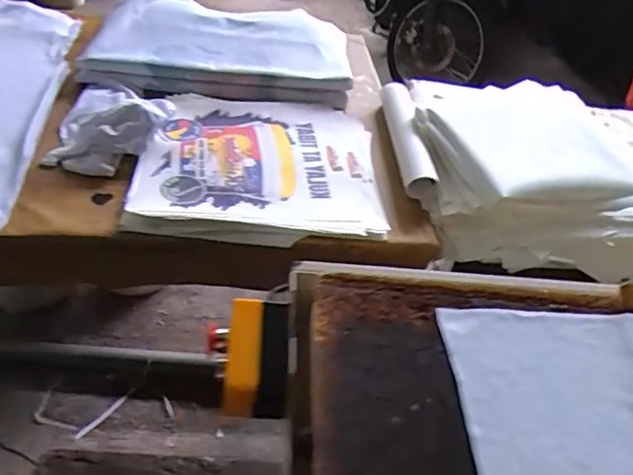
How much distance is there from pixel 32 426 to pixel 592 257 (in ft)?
4.216

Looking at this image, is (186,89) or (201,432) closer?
(186,89)

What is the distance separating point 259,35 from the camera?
1292 mm

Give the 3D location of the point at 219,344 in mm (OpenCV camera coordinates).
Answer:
(-107, 118, 637)

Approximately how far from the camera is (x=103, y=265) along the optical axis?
0.926m

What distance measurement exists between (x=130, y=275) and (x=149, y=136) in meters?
0.243

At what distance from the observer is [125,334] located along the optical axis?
160.8cm

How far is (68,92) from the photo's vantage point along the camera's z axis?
43.89 inches

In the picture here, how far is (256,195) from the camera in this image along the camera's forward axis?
0.953 meters

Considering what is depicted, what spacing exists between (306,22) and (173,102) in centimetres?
47.2

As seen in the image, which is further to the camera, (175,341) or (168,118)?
(175,341)

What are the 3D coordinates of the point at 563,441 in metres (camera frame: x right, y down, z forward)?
(0.223, 0.184, 0.541)

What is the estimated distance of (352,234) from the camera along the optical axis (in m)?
0.913

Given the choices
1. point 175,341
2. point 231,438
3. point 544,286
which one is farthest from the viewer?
point 175,341

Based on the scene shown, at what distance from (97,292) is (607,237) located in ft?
4.270

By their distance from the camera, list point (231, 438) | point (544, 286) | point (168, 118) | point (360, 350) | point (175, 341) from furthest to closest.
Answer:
point (175, 341) → point (231, 438) → point (168, 118) → point (544, 286) → point (360, 350)

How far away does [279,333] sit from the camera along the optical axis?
2.144 feet

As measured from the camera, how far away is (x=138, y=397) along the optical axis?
1497 mm

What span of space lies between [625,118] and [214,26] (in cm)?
106.0

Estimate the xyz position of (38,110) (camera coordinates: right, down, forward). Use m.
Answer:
(-0.511, -0.234, 1.027)

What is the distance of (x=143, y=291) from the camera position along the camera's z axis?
5.768 feet

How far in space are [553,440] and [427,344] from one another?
138 mm

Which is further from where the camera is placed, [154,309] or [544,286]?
[154,309]
